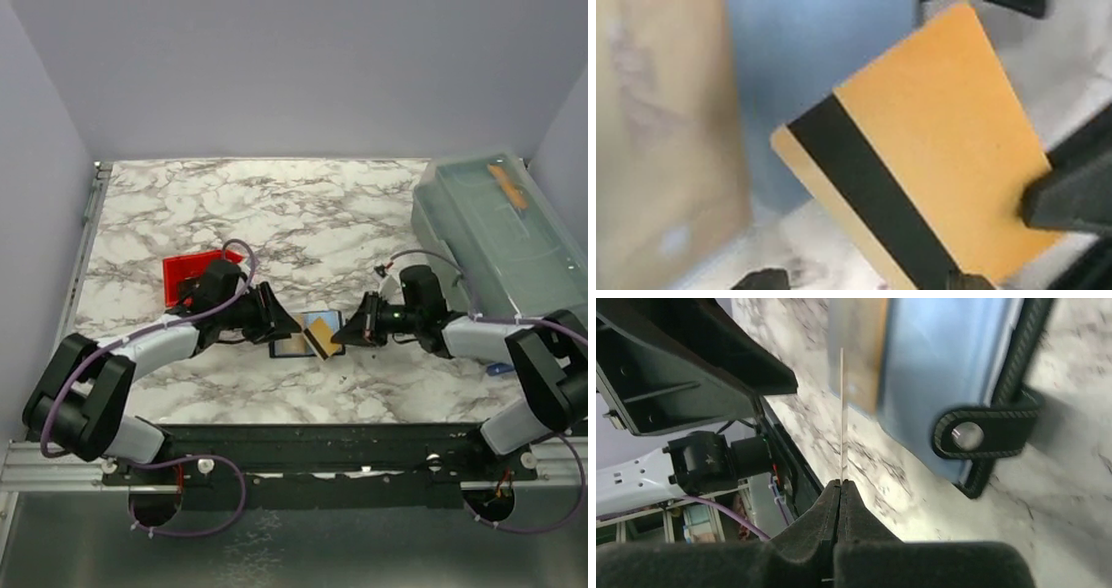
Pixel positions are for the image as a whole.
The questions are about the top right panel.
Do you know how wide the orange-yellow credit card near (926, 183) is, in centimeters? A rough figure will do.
5 centimeters.
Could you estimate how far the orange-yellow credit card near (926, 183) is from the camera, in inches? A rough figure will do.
7 inches.
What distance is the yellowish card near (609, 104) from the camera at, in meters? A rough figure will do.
0.15 meters.
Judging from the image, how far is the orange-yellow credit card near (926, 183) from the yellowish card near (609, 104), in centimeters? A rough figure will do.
8 centimeters.
